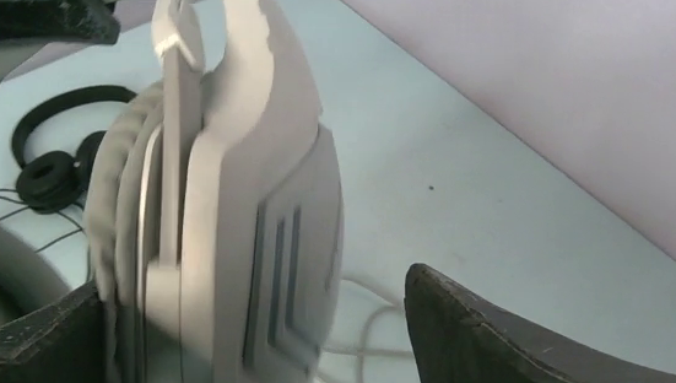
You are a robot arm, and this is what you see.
* **pixel (539, 100) depth value:** 620 millimetres
* **depth reading for pixel (579, 185):** 626 millimetres
* **sensor-to-pixel (230, 130) distance:** 123 millimetres
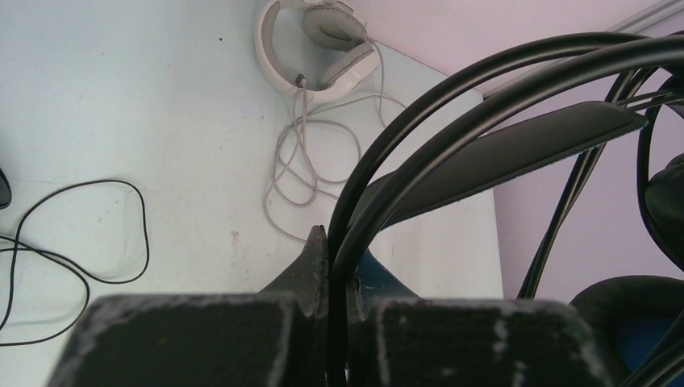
* **pixel (300, 260) depth value:** 105 millimetres
* **depth reading for pixel (383, 279):** 90 millimetres
* **sensor-to-pixel (629, 29) distance:** 672 millimetres
